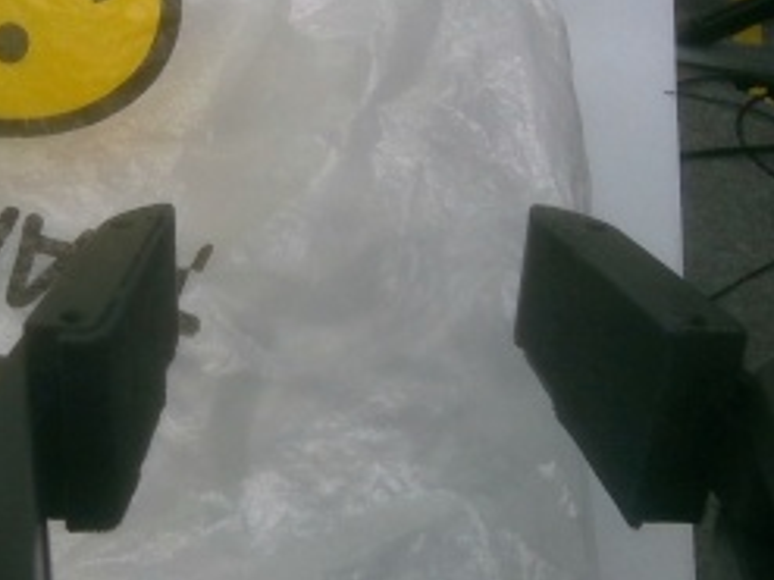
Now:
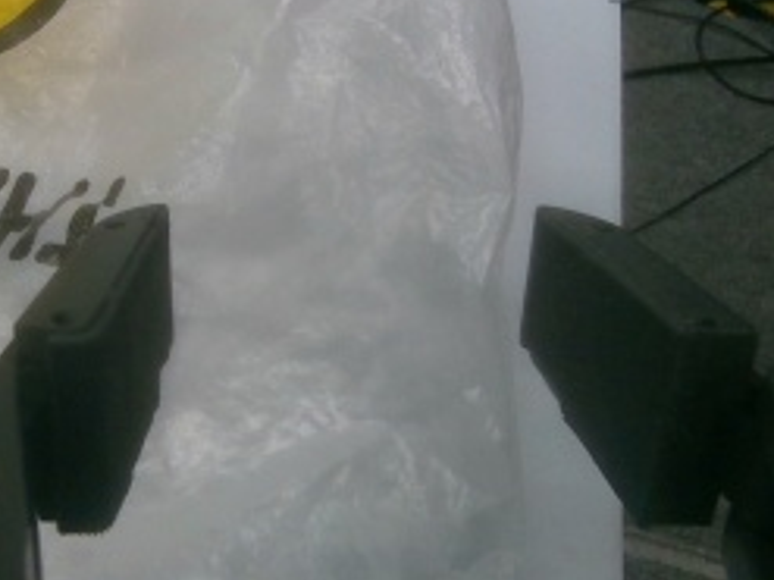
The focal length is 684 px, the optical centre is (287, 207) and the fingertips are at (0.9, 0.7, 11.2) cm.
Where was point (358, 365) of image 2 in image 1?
[431, 435]
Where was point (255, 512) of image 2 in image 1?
[332, 576]
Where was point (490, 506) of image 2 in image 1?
out of view
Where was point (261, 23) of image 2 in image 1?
[347, 107]
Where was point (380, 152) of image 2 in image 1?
[456, 230]
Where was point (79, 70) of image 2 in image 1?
[167, 142]
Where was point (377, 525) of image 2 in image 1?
out of view
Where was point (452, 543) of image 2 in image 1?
out of view
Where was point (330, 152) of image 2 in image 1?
[408, 229]
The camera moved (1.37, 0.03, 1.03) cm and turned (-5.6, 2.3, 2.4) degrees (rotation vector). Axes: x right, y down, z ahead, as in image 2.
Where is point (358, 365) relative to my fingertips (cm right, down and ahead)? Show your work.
Same point in image 1: (431, 435)
Lens distortion: small
With the camera's turn undone = (431, 435) rotated by (5.6, -2.3, -2.4) degrees = (407, 356)
Parallax in x = 407 - 358 = 49 px
Pixels from centre = 407 - 287 = 120 px
Depth = (focal length * move right - pixels from centre * move ahead) / parallax = (684 * 1.37 - 120 * 1.03) / 49 = (937.08 - 123.6) / 49 = 813.48 / 49 = 16.6 cm
Right of the camera = (x - centre x) * depth / focal length = (358 - 287) * 16.6 / 684 = 1.7 cm
Down from the camera = (y - centre y) * depth / focal length = (365 - 207) * 16.6 / 684 = 3.8 cm
Offset = (right, down, depth) - fingertips = (1.7, 3.8, 16.6) - (0.9, 0.7, 11.2) = (0.8, 3.1, 5.4) cm
If I closed now, would that point be between the fingertips? no
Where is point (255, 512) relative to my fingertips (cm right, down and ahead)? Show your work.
Same point in image 1: (332, 576)
Lens distortion: small
With the camera's turn undone = (332, 576) rotated by (5.6, -2.3, -2.4) degrees = (316, 492)
Parallax in x = 316 - 255 = 61 px
Pixels from centre = 316 - 287 = 29 px
Depth = (focal length * move right - pixels from centre * move ahead) / parallax = (684 * 1.37 - 29 * 1.03) / 61 = (937.08 - 29.87) / 61 = 907.21 / 61 = 14.9 cm
Right of the camera = (x - centre x) * depth / focal length = (255 - 287) * 14.9 / 684 = -0.7 cm
Down from the camera = (y - centre y) * depth / focal length = (512 - 207) * 14.9 / 684 = 6.6 cm
Offset = (right, down, depth) - fingertips = (-0.7, 6.6, 14.9) - (0.9, 0.7, 11.2) = (-1.6, 5.9, 3.7) cm
If I closed now, would that point be between the fingertips? no
